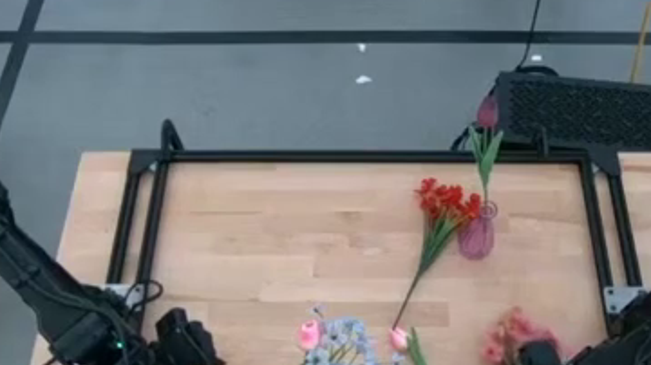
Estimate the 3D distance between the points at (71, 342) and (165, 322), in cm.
18.6
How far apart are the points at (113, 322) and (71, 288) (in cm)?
22.1
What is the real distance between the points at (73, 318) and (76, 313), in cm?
0.7
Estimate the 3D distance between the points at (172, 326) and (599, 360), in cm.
58.8
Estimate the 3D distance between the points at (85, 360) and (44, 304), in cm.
8.3
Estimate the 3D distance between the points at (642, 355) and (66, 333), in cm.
69.4
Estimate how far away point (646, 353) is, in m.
0.707
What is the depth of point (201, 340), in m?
0.772
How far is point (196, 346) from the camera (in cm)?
77.1
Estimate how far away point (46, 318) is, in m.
0.675
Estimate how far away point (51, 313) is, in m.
0.677
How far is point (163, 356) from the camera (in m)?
0.776
